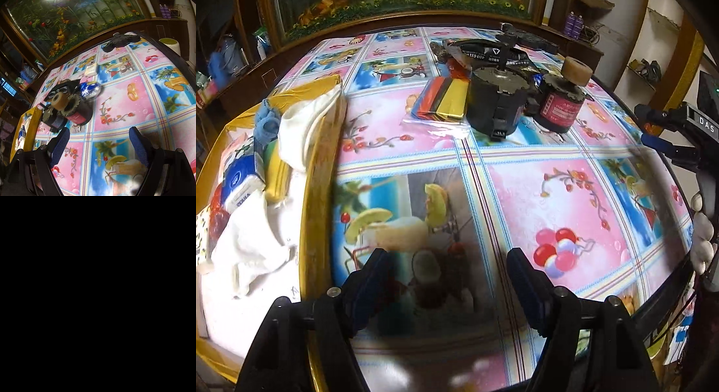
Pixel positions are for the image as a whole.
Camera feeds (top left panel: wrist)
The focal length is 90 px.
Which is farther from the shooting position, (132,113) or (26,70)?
(26,70)

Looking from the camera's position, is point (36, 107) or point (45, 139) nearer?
point (45, 139)

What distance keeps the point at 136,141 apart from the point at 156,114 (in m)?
0.087

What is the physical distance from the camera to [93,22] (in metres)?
0.988

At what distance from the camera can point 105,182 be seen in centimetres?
11.3

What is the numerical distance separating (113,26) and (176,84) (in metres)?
1.258

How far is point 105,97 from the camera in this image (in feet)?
0.804

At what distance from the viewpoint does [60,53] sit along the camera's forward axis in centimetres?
129.3

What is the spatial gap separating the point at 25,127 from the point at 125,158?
40.9cm

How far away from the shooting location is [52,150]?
0.067m

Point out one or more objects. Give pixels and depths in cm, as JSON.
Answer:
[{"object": "white tissue pack", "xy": [91, 70], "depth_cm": 36.0}, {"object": "shiny blue pack", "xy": [90, 90], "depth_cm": 25.4}, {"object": "green-topped stool", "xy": [169, 43], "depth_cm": 71.6}]

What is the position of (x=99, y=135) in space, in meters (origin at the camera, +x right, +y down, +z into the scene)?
(0.003, 0.076, 0.182)

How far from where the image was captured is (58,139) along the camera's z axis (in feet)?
0.273

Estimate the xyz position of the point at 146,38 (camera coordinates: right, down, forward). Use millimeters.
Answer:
(243, -310, 365)

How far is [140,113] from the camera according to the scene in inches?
6.45

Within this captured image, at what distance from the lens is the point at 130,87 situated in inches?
8.68

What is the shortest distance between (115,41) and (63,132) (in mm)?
479

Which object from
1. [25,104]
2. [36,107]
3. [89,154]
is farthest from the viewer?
[25,104]
